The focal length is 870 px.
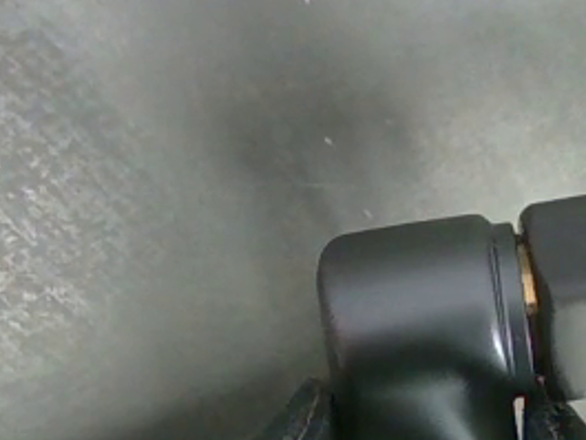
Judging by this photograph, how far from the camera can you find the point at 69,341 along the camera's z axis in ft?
0.586

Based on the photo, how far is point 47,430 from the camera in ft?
0.621

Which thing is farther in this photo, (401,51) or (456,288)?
(401,51)

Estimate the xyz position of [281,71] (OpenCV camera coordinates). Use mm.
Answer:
(-1, -26, 158)

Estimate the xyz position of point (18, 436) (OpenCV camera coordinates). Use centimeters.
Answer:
(-5.7, 4.6, 18.9)

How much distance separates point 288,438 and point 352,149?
0.230 feet

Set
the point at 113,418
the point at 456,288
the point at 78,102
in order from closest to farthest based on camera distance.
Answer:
1. the point at 456,288
2. the point at 78,102
3. the point at 113,418

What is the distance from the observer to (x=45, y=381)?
0.183 metres

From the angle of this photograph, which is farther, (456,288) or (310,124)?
(310,124)

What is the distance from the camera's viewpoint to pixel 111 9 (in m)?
0.147

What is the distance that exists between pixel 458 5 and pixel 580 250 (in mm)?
61

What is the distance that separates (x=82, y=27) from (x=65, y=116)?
0.016 m

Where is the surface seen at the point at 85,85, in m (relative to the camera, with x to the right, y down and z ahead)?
(-0.034, -0.022, 0.153)

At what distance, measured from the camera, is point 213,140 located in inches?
6.39

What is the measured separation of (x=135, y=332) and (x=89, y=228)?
0.026 meters

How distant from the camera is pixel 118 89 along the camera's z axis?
0.154 metres

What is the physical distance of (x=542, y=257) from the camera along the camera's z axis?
0.380 ft

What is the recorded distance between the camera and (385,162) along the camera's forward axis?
171 mm

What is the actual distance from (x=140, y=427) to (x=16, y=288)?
0.144ft

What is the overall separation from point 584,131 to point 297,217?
0.204 feet

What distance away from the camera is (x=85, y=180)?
16.2 centimetres

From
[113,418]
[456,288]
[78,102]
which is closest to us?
[456,288]

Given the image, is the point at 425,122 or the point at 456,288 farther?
the point at 425,122
